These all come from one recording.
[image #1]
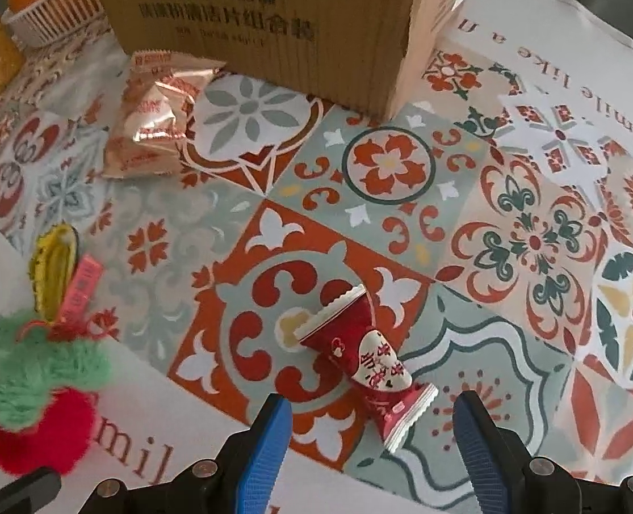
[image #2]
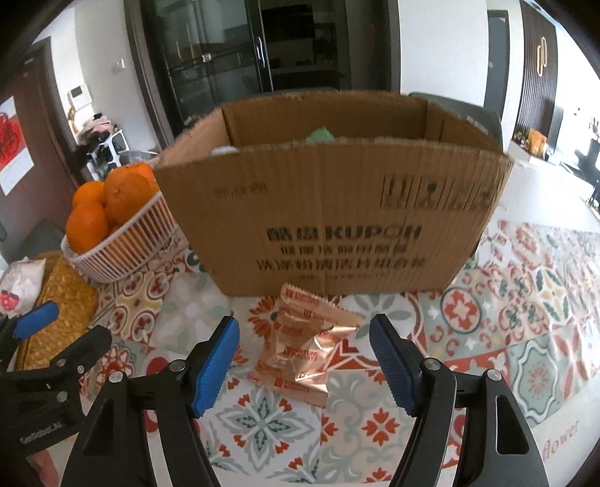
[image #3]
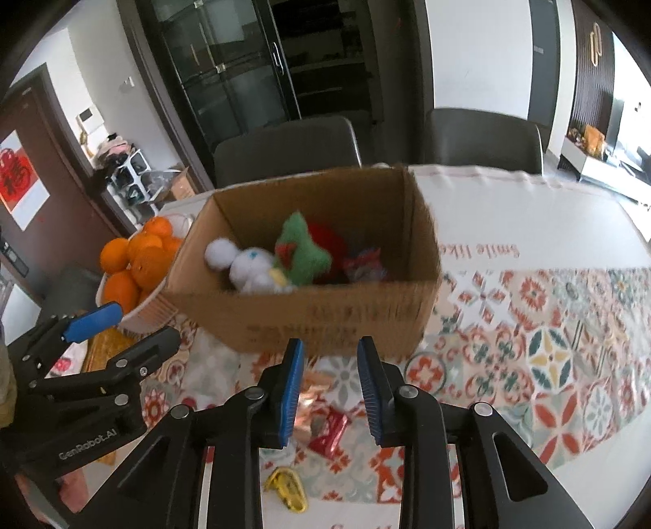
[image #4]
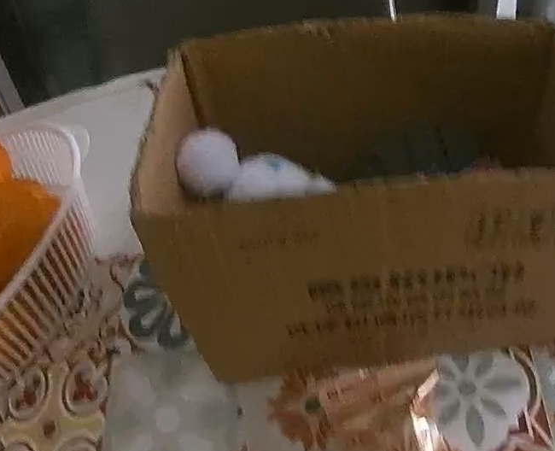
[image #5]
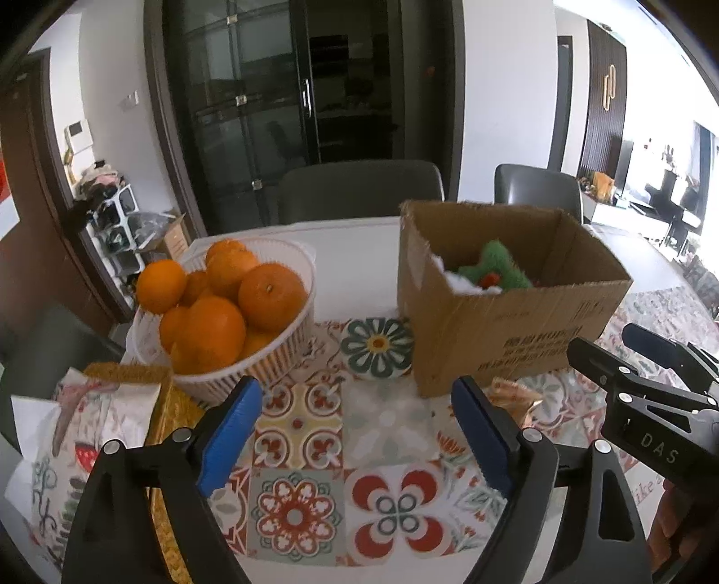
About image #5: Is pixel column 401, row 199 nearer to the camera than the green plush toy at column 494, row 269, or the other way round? The green plush toy at column 494, row 269 is the nearer one.
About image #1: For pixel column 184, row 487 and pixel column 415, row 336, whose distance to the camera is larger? Probably pixel column 415, row 336.
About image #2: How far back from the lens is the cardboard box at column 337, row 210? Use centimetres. Maybe 13.0 centimetres.
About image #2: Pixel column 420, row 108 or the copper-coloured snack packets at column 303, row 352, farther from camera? Pixel column 420, row 108, I'd say.
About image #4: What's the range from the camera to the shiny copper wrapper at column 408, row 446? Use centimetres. Approximately 23.5 centimetres.
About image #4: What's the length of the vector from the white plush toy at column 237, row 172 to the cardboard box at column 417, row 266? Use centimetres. My estimate is 11.7 centimetres.
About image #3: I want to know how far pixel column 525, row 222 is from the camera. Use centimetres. It's 34.6 centimetres away.
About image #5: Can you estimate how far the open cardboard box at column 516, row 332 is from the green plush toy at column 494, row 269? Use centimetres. The distance is about 9.7 centimetres.
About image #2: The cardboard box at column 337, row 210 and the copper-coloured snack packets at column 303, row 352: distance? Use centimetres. 10.0 centimetres
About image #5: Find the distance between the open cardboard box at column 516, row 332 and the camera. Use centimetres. Looks like 20.2 centimetres.
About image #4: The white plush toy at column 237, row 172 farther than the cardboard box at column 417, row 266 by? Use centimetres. 6.6 centimetres behind.
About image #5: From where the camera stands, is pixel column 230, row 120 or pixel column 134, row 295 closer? Pixel column 230, row 120 is nearer.
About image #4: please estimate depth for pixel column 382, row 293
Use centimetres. That's 24.1 centimetres.
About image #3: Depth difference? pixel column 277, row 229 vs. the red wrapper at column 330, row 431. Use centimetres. Just about 9.1 centimetres.
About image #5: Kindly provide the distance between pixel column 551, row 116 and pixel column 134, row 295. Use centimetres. Around 277.3 centimetres, point to point.
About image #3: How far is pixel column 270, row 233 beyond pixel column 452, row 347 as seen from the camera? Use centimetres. by 5.4 centimetres
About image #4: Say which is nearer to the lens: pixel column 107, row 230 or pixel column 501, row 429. Going with pixel column 501, row 429.
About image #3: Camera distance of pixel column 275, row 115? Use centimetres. That's 119.9 centimetres.
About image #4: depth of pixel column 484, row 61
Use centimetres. It's about 29.9 centimetres away.
